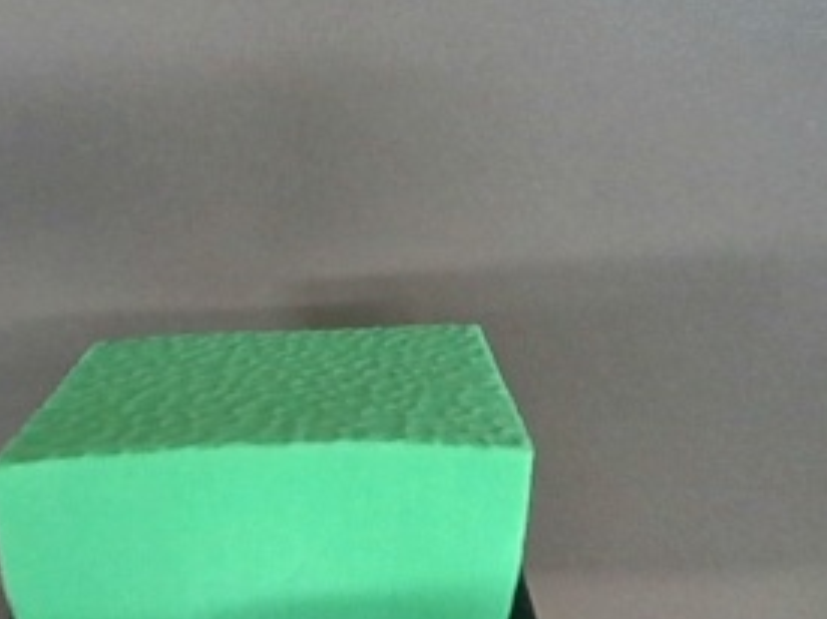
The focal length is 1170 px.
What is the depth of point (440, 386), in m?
0.15
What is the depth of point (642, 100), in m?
0.22
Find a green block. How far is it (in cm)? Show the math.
Location: (260, 530)
Endpoints: (16, 617), (506, 617)
Apparent size = 506 - 16 = 490 px
Physical size ≈ 5.4 cm
Distance = focal length · physical size / apparent size = 1170 · 5.4 / 490 = 12.9 cm
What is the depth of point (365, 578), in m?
0.12
